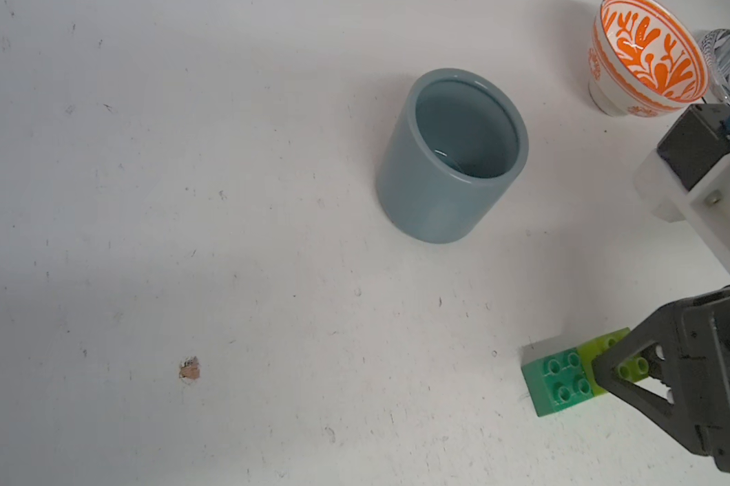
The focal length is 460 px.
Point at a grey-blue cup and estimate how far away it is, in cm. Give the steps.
Pixel: (450, 181)
Edges: (392, 135), (511, 182)
Apparent size = √((511 − 392)² + (182 − 135)²) = 128 px
Actual size ≈ 7.1 cm
Depth = focal length × actual size / apparent size = 460 × 7.1 / 128 = 25.5 cm
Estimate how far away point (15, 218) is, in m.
0.233
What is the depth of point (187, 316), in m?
0.245
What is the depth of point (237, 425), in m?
0.234
